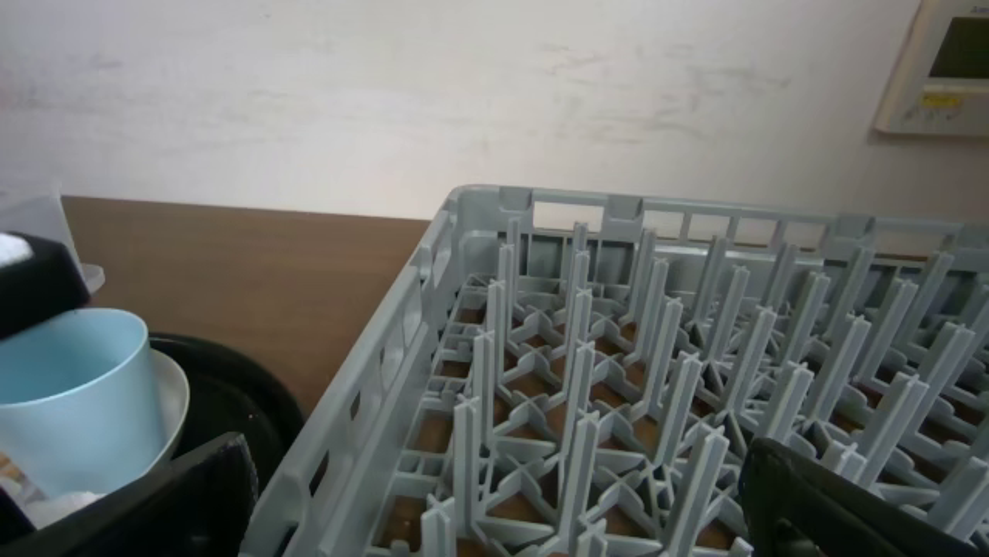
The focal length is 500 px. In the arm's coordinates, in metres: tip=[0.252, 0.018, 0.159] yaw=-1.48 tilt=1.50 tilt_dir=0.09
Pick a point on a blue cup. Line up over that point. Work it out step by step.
Blue cup: at (81, 415)
Going straight down, the gripper lands: below the image
Offset right in the image ≈ -0.172 m
Offset up in the image ≈ 0.088 m
Image right, in the arm's axes = (cos(yaw), sin(yaw)) = (cos(-1.48), sin(-1.48)) = (0.091, -0.996)
Image up, in the arm's axes = (-sin(yaw), cos(yaw)) = (0.996, 0.091)
Move = offset right × image right + offset up × image up = -0.172 × (0.091, -0.996) + 0.088 × (0.996, 0.091) = (0.072, 0.179) m
Goal = tip + move = (0.252, 0.018) + (0.072, 0.179) = (0.324, 0.197) m
Distance to move = √(0.072² + 0.179²) = 0.193 m
Lined up before the move (within 0.02 m)? 0.193 ≥ 0.02, so no
